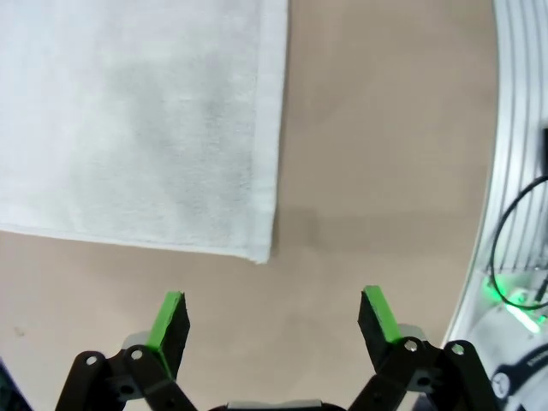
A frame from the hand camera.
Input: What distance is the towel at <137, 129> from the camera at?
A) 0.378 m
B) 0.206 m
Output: B
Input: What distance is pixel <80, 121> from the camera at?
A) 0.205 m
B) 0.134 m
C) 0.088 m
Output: A
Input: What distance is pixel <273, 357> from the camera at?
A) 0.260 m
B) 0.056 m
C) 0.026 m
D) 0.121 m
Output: A
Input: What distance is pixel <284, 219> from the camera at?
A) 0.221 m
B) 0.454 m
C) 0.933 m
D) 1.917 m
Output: A
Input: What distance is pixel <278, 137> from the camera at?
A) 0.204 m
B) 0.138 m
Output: A
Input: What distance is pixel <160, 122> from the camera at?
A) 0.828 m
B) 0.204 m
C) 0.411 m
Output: B
